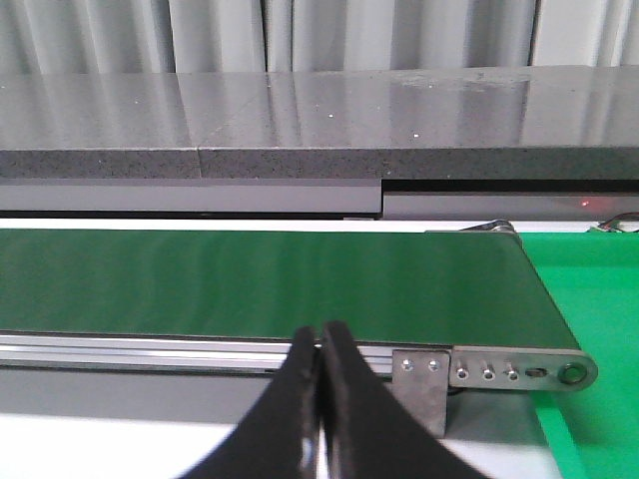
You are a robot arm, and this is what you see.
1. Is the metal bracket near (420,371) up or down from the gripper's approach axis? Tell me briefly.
Move the gripper down.
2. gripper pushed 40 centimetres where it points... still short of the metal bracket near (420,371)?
No
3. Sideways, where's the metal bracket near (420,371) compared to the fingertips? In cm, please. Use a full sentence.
Measured left/right from the fingertips, the metal bracket near (420,371) sits 5.8 centimetres to the right.
